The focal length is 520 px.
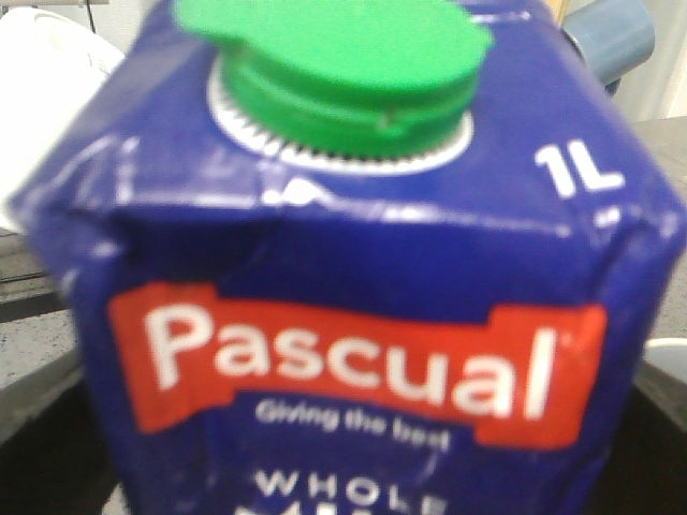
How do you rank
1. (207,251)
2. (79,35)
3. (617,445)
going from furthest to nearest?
1. (79,35)
2. (617,445)
3. (207,251)

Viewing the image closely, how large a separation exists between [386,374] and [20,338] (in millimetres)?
309

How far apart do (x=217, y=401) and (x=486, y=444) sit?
31 millimetres

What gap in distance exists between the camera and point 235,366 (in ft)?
0.19

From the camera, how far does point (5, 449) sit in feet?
0.20

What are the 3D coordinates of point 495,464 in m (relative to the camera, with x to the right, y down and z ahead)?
(0.018, 0.027, 0.062)

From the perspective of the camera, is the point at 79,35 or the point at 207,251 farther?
the point at 79,35

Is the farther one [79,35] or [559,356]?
[79,35]

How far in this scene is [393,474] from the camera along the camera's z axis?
63 millimetres

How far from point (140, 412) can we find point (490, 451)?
1.60 inches

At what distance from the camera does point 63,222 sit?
2.00 inches

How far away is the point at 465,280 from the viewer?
5.2 cm

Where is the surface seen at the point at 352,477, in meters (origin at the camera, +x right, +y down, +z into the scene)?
(0.001, 0.029, 0.064)

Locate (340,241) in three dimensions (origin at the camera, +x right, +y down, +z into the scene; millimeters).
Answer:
(0, 1, 51)

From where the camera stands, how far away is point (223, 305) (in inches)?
2.14

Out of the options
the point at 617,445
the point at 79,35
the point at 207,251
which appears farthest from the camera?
the point at 79,35

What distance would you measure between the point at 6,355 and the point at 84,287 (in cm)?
28.9

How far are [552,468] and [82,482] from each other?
6.3 cm

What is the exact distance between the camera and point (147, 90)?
0.06 metres

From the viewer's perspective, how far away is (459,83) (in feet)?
0.17

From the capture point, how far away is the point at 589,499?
0.08m

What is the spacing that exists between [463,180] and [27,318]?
0.33 meters
